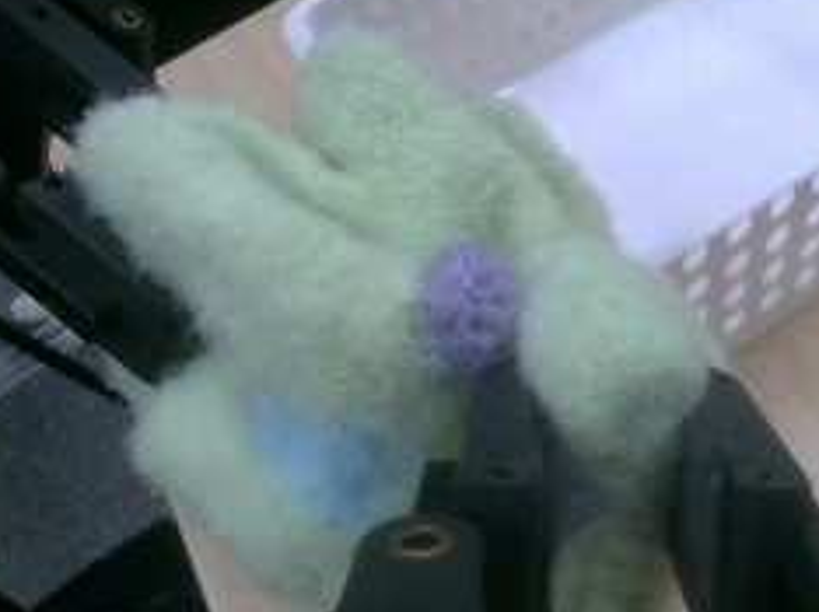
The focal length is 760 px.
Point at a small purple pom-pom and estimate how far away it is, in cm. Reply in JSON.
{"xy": [470, 285], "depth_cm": 8.9}
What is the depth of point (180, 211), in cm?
9.1
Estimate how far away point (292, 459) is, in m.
0.10
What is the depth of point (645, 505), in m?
0.09
